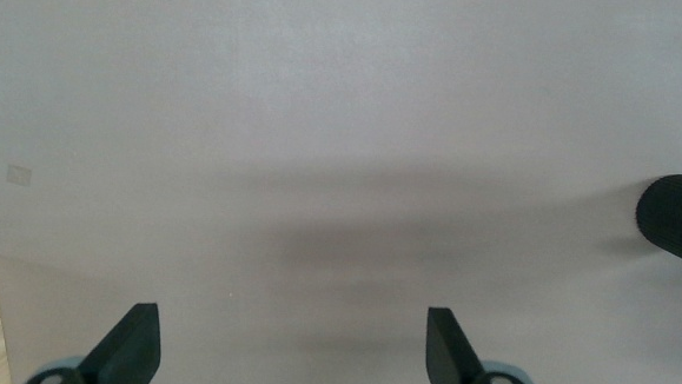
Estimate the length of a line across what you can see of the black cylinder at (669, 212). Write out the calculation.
True size ≈ 9.0 cm
Endpoints: (669, 176), (669, 251)
Size in pixels = 251 − 176 = 75 px
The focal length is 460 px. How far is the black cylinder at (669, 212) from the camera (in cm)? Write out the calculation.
Depth = focal length × true size / size in pixels = 460 × 9.0 / 75 = 55.2 cm
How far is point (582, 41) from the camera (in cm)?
53.4
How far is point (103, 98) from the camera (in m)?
0.550
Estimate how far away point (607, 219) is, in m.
0.560
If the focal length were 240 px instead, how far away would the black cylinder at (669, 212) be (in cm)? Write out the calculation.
Depth = focal length × true size / size in pixels = 240 × 9.0 / 75 = 28.8 cm
